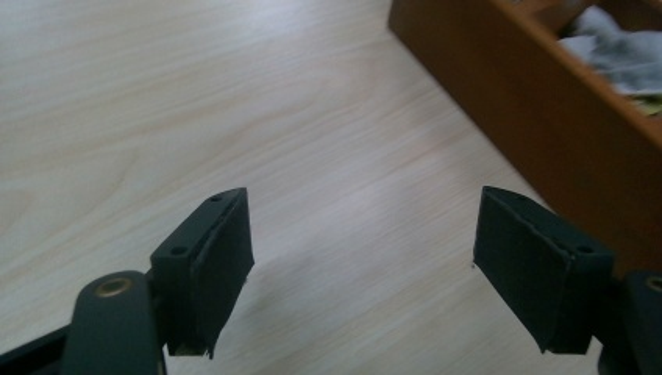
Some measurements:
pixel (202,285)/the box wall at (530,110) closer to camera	pixel (202,285)
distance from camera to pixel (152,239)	13.4 cm
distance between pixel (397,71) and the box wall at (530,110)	7.3 cm
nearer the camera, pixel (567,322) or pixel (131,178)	pixel (567,322)
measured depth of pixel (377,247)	14.0 cm
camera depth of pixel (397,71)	18.5 cm
